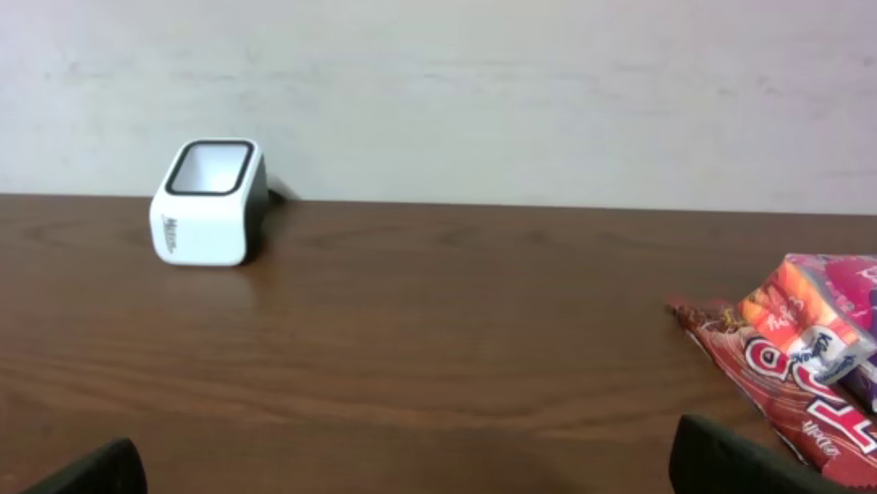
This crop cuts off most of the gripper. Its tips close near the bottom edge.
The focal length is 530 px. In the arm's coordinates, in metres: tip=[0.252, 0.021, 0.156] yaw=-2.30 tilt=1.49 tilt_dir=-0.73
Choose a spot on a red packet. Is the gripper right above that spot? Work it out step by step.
Red packet: pixel (824, 428)
Going straight down, the gripper lands: below the picture
Error right in the picture ≈ 0.236 m
Error up in the picture ≈ 0.148 m
Picture right, in the arm's axes = (cos(yaw), sin(yaw)) = (cos(-2.30), sin(-2.30)) = (-0.666, -0.746)
Picture up, in the arm's axes = (-sin(yaw), cos(yaw)) = (0.746, -0.666)
Move = error right × picture right + error up × picture up = 0.236 × (-0.666, -0.746) + 0.148 × (0.746, -0.666) = (-0.047, -0.275) m
Goal = tip + move = (0.252, 0.021) + (-0.047, -0.275) = (0.205, -0.254) m
Length of the move = √((-0.047)² + (-0.275)²) = 0.279 m
Lined up (within 0.02 m)? 0.279 ≥ 0.02, so no
